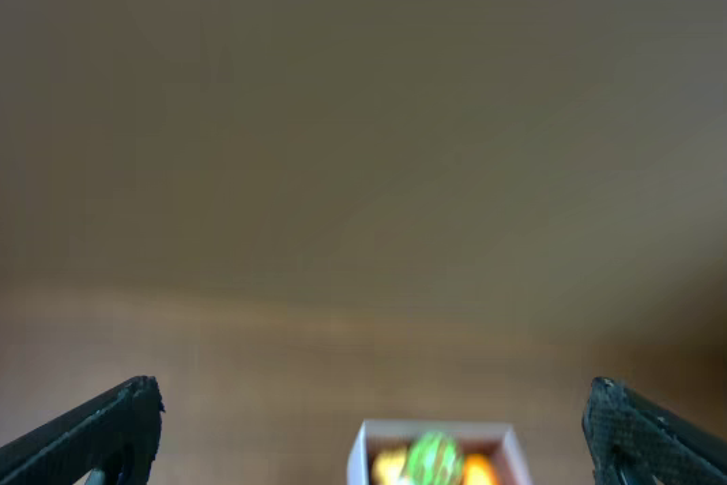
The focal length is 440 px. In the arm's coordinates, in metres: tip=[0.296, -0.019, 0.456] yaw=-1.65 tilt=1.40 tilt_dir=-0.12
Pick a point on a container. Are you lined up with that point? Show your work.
Container: at (364, 457)
Where the gripper would land, going straight down: below the image
Offset right in the image ≈ 0.076 m
Offset up in the image ≈ 0.195 m
Image right, in the arm's axes = (cos(yaw), sin(yaw)) = (cos(-1.65), sin(-1.65)) = (-0.079, -0.997)
Image up, in the arm's axes = (-sin(yaw), cos(yaw)) = (0.997, -0.079)
Move = offset right * image right + offset up * image up = 0.076 * (-0.079, -0.997) + 0.195 * (0.997, -0.079) = (0.188, -0.091) m
Goal = tip + move = (0.296, -0.019) + (0.188, -0.091) = (0.484, -0.110) m
Length of the move = sqrt(0.188^2 + (-0.091)^2) = 0.209 m
Lined up (within 0.02 m)? 0.209 >= 0.02, so no
